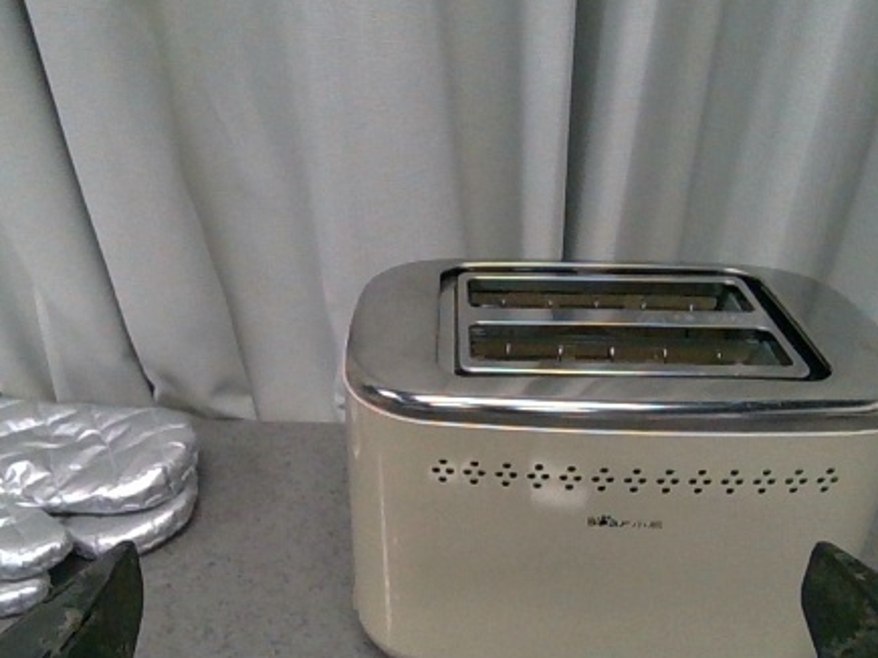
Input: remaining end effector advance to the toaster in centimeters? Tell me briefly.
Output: Around 19.1 cm forward.
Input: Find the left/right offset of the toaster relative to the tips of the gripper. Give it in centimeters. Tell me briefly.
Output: Something like 7.9 cm right.
